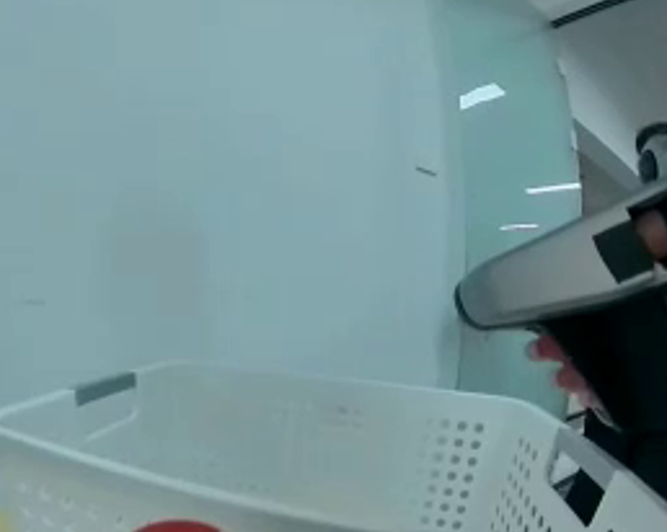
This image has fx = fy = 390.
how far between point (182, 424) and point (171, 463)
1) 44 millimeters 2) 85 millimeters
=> 1
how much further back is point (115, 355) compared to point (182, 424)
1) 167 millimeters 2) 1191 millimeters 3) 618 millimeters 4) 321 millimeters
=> 4
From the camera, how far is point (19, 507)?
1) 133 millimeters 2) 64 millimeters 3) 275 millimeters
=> 1
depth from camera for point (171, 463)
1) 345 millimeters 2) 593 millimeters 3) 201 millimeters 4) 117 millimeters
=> 1
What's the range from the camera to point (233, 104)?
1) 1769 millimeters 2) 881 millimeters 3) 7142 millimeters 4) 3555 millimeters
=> 2
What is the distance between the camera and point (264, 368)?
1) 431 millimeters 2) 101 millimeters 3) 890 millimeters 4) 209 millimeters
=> 3
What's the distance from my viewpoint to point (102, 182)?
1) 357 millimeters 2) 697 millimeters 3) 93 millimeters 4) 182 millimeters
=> 2
